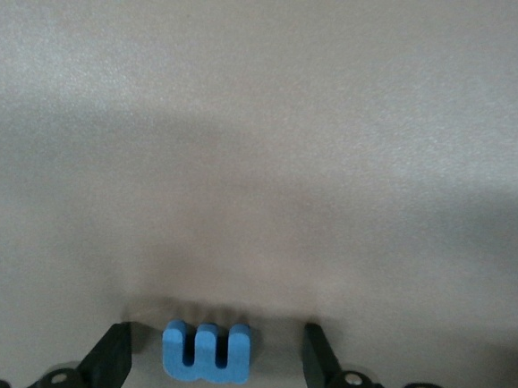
> fingers to the blue foam letter how far
(Unit: cm)
around 2.3 cm
